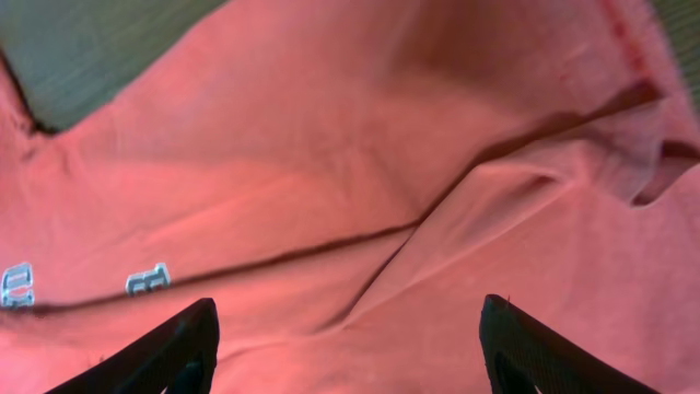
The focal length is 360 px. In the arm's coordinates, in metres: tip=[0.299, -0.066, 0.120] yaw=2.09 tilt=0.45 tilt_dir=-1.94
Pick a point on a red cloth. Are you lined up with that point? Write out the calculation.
Red cloth: pixel (373, 160)
Where the gripper would land: (409, 235)
Offset right in the image ≈ -0.024 m
Offset up in the image ≈ 0.046 m
Image right, in the arm's axes = (cos(yaw), sin(yaw)) = (cos(2.09), sin(2.09)) = (-0.496, 0.868)
Image up, in the arm's axes = (-sin(yaw), cos(yaw)) = (-0.868, -0.496)
Move = offset right × image right + offset up × image up = -0.024 × (-0.496, 0.868) + 0.046 × (-0.868, -0.496) = (-0.028, -0.044) m
Goal = tip + move = (0.299, -0.066) + (-0.028, -0.044) = (0.271, -0.110) m
Distance to move = √((-0.028)² + (-0.044)²) = 0.052 m
Lined up (within 0.02 m)? 0.052 ≥ 0.02, so no
